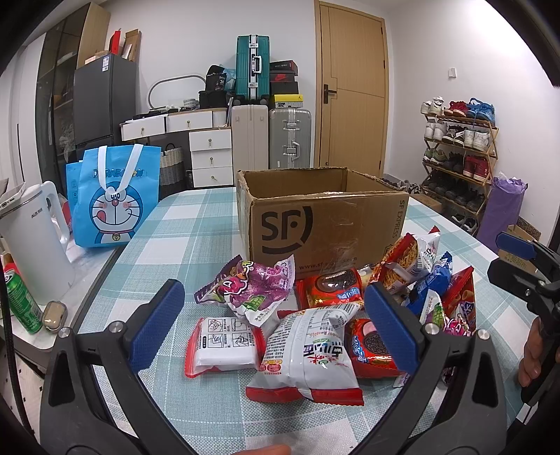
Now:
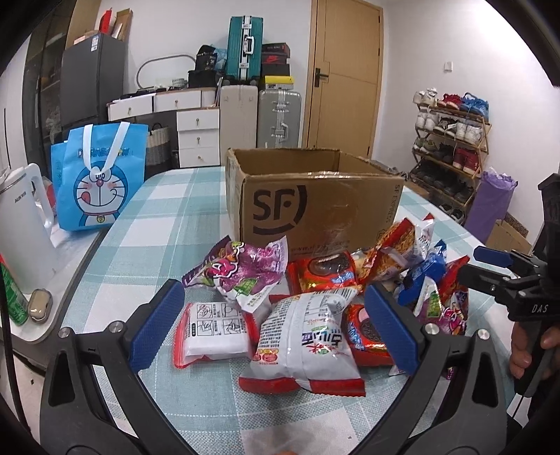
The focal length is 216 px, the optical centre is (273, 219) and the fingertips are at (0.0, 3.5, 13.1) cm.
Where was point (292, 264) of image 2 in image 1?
[301, 281]
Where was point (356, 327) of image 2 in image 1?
[360, 340]
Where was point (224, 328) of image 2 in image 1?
[234, 341]
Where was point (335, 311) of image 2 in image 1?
[337, 325]
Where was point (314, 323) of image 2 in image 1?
[315, 336]
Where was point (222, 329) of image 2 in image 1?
[231, 342]
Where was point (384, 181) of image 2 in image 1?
[388, 197]
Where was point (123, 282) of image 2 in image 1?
[138, 298]
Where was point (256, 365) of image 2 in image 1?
[261, 375]
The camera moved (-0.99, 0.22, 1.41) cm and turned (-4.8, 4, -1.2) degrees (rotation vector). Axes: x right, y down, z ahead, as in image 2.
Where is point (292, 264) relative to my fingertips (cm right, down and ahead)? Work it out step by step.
In image 1: (301, 281)
Lens distortion: small
Corrected for the turn = (301, 281) rotated by (4.8, -4, 1.2) degrees = (284, 262)
Disparity in x = 284 - 292 = -8 px, too small to triangulate
Depth by eye: about 30.7 cm
Right of the camera = (x - centre x) * depth / focal length = (292 - 273) * 30.7 / 216 = 2.7 cm
Down from the camera = (y - centre y) * depth / focal length = (264 - 219) * 30.7 / 216 = 6.4 cm
Offset = (right, down, depth) - fingertips = (2.7, 6.4, 30.7) - (0.0, 3.5, 13.1) = (2.7, 2.9, 17.6) cm
Between the fingers? no
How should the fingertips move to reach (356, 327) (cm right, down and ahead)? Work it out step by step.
In image 1: (360, 340)
Lens distortion: too large to triangulate
Depth by eye: about 17.0 cm
Right of the camera: about 7.6 cm
Down from the camera: about 9.8 cm
Offset = (right, down, depth) - fingertips = (7.6, 9.8, 17.0) - (0.0, 3.5, 13.1) = (7.6, 6.3, 3.9) cm
Between the fingers? no
